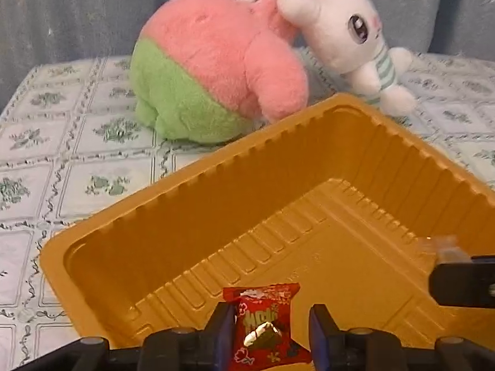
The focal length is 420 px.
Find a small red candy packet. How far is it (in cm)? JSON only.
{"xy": [263, 342], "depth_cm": 14.4}
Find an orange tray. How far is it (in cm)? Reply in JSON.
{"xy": [326, 199], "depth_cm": 34.4}
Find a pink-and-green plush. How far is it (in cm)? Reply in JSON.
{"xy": [214, 66], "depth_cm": 32.6}
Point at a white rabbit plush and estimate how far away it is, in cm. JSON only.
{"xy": [338, 20], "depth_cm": 36.4}
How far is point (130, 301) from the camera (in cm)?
26.0
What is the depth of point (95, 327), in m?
0.184
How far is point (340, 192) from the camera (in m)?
0.350
